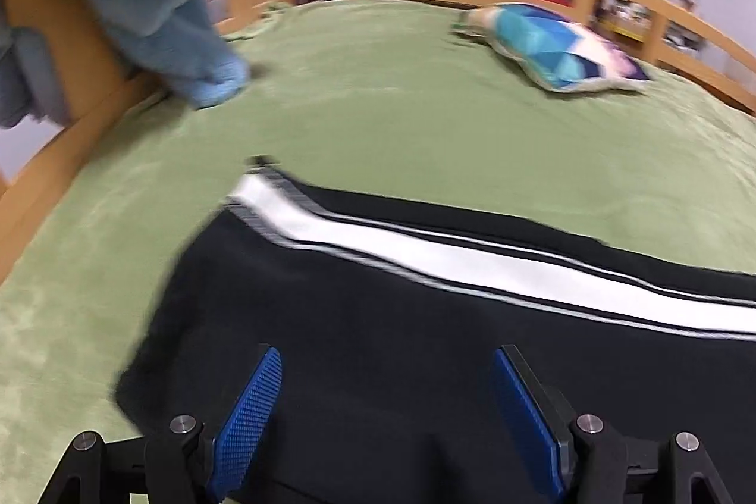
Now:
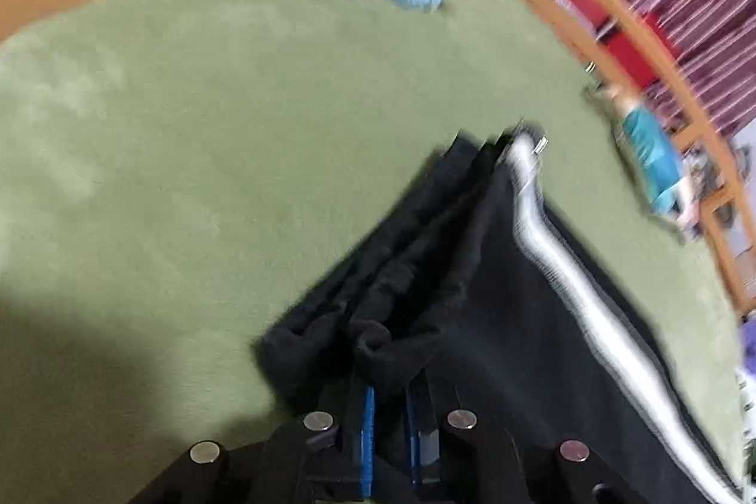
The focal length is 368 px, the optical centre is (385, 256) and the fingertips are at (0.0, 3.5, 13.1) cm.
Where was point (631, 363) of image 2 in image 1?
[509, 274]
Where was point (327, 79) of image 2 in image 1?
[150, 222]
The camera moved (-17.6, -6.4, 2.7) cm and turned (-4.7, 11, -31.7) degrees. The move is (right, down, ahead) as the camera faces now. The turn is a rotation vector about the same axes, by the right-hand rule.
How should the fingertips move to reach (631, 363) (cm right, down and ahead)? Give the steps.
Same point in image 1: (509, 274)
Lens distortion: too large to triangulate
Estimated depth ≈ 23.2 cm
Right of the camera ≈ 19.3 cm
Down from the camera ≈ 8.4 cm
Offset = (right, down, depth) - fingertips = (19.3, 8.4, 23.2) - (0.0, 3.5, 13.1) = (19.3, 4.9, 10.1) cm
Would closing now pinch that exact spot? no
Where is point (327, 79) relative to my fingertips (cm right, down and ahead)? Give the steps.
Same point in image 1: (150, 222)
Lens distortion: too large to triangulate
Estimated depth ≈ 20.9 cm
Right of the camera ≈ -3.6 cm
Down from the camera ≈ -11.1 cm
Offset = (right, down, depth) - fingertips = (-3.6, -11.1, 20.9) - (0.0, 3.5, 13.1) = (-3.6, -14.6, 7.8) cm
Would closing now pinch that exact spot? no
